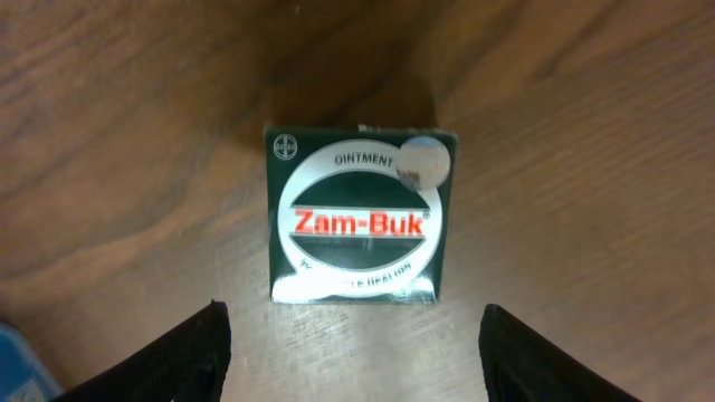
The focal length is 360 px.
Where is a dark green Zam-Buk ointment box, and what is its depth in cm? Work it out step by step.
Location: (361, 180)
Edge pixels: (270, 214), (446, 216)
Size in pixels = √((446 − 270)² + (216 − 214)²) = 176 px
True size ≈ 5.9 cm
Distance from the camera = focal length × true size ÷ size in pixels = 360 × 5.9 ÷ 176 = 12.1 cm
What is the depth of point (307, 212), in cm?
12.1
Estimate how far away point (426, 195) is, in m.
0.121
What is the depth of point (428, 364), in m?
0.171
